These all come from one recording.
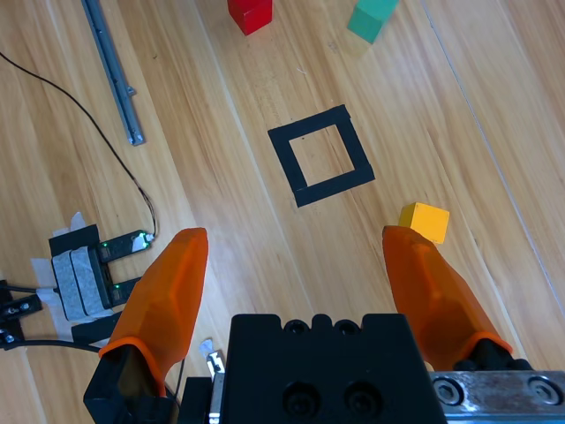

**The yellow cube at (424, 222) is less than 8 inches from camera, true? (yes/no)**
No.

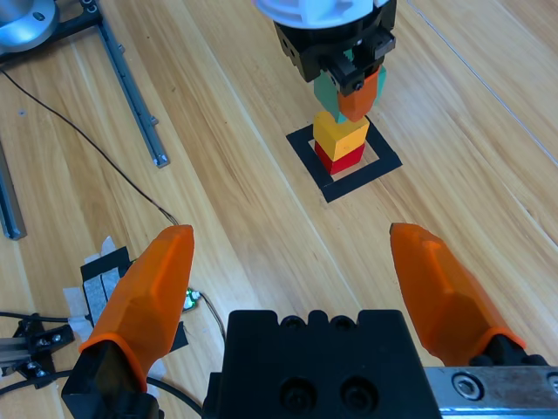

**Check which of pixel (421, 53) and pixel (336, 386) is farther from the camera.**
That's pixel (421, 53).

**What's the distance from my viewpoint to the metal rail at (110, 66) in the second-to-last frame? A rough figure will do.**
It's roughly 16 inches from the lens.

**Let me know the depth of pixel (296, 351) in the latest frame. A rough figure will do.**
The depth is 3 inches.

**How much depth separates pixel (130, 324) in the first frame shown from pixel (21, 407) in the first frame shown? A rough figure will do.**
My estimate is 11 inches.

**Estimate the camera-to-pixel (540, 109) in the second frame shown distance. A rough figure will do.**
I'd estimate 16 inches.

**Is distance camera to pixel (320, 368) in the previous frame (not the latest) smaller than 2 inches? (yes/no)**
No.

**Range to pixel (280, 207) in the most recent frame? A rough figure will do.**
About 16 inches.

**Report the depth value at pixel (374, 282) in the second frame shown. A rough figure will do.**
14 inches, roughly.

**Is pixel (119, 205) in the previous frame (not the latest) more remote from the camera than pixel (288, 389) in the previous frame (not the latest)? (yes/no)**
Yes.

